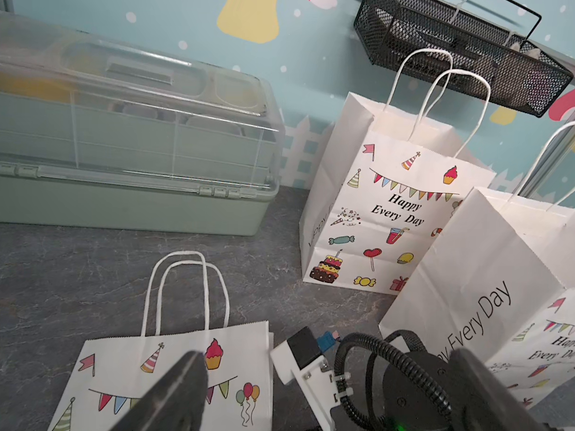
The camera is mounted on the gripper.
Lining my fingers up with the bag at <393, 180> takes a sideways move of 102 mm right.
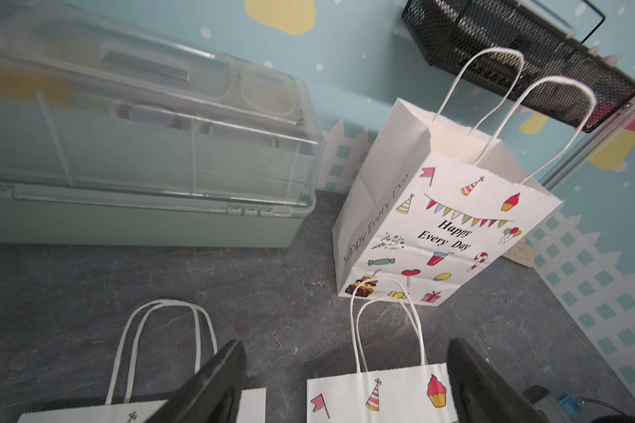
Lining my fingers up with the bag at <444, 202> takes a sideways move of 123 mm right.
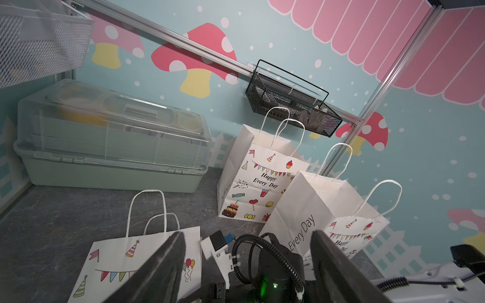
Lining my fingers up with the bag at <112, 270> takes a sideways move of 269 mm left.
